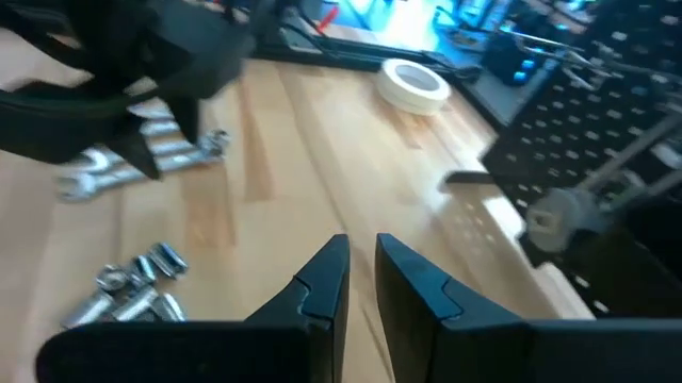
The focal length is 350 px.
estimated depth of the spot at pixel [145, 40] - 8 inches
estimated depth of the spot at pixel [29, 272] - 9 inches
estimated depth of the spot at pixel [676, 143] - 10 inches
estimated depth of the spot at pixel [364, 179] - 16 inches
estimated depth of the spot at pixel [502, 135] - 17 inches
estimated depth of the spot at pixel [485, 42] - 135 inches
